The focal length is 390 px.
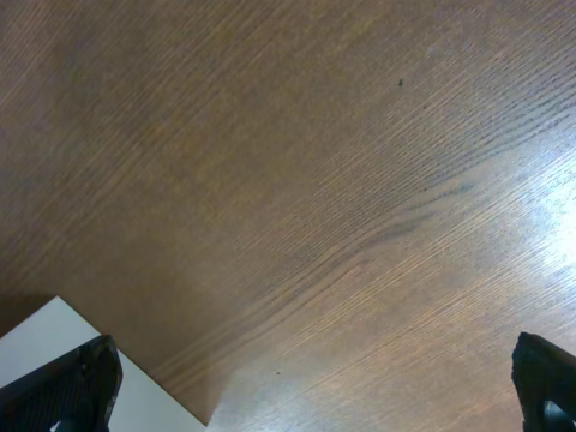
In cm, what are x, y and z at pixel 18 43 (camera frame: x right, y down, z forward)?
(-19.5, -12.5, 29.0)

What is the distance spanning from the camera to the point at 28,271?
35.5 cm

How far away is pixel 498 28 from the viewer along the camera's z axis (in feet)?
0.799

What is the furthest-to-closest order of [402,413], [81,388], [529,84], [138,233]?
1. [402,413]
2. [138,233]
3. [529,84]
4. [81,388]

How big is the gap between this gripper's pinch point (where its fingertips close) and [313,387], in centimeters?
28.8

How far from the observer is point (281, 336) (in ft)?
1.120

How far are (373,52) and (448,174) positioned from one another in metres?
0.101

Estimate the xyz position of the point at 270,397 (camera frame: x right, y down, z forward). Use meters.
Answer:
(-0.016, 0.170, 0.366)

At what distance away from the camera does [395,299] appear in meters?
0.315

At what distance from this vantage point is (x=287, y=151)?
28.8cm

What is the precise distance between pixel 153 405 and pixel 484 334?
299 millimetres

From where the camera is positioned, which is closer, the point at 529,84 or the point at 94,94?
the point at 529,84

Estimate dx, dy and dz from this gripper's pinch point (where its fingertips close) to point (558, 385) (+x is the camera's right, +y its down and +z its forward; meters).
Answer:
(0.047, -0.002, -0.024)

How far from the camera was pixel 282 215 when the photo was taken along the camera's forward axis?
1.000 feet

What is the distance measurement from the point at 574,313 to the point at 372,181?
0.197m

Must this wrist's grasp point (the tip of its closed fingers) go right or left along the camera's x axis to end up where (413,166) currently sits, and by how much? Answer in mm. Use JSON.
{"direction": "right", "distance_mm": 87}

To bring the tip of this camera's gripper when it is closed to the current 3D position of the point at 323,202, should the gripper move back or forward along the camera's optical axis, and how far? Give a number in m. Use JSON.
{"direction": "forward", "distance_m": 0.202}

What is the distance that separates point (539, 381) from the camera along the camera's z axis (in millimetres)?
77

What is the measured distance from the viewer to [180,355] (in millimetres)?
363

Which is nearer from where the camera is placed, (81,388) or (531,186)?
(81,388)

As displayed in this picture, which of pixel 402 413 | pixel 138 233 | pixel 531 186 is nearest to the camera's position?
pixel 531 186

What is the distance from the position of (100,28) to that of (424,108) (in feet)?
0.768

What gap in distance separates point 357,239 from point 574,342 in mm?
202

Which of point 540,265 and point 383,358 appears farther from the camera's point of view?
point 383,358

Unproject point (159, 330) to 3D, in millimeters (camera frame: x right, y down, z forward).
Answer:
(-116, 103, 357)

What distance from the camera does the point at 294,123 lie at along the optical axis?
281 mm

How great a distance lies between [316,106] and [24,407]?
0.795ft
